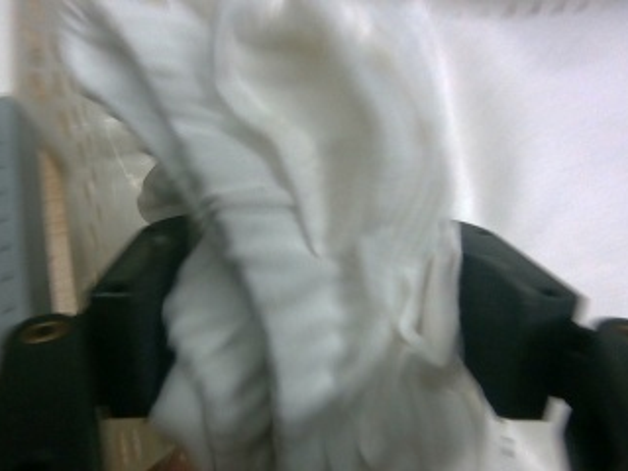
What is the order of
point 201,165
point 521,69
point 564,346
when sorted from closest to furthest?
point 564,346
point 201,165
point 521,69

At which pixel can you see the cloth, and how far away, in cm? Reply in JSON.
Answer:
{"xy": [299, 197], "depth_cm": 9.4}

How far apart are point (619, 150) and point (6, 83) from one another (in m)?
0.262

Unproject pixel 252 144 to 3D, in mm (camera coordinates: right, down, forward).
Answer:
(-15, -21, 98)

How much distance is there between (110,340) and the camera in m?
0.067

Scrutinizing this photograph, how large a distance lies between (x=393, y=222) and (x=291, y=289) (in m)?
0.028

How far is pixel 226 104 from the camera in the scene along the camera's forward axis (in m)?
0.099

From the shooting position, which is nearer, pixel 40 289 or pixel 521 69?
pixel 40 289

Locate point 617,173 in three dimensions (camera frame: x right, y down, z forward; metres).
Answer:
(0.148, -0.030, 0.223)

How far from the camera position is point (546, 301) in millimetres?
72

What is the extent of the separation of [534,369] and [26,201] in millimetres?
103

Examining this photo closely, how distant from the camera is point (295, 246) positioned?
0.300 feet

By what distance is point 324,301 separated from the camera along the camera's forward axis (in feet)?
0.290

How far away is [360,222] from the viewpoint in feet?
0.316

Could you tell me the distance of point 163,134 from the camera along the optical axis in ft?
0.322

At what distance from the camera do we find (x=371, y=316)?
0.090 metres

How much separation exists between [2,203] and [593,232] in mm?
229

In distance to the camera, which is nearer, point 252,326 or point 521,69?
point 252,326
